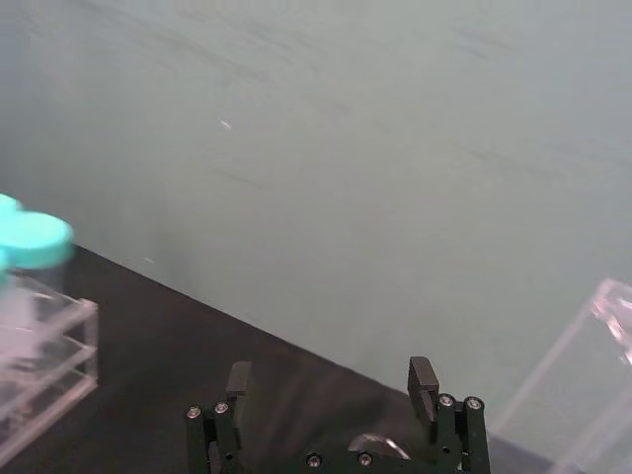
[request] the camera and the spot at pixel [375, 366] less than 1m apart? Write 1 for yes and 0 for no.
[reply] 1
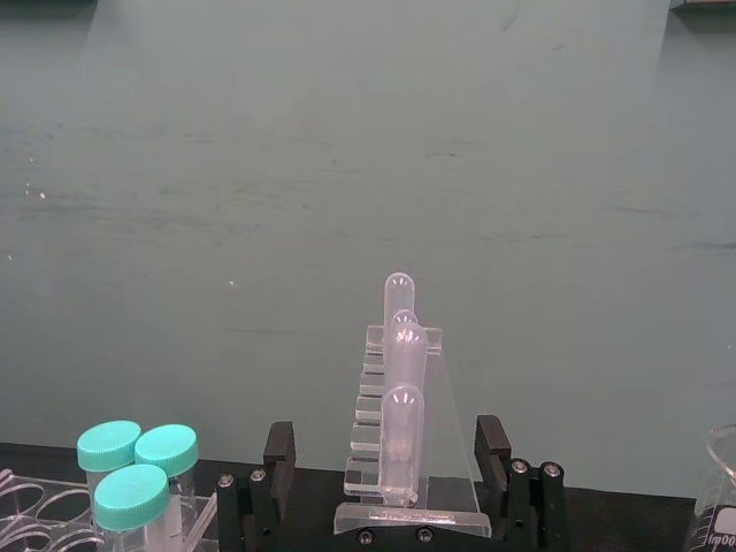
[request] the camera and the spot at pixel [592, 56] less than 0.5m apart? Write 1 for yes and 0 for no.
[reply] 0
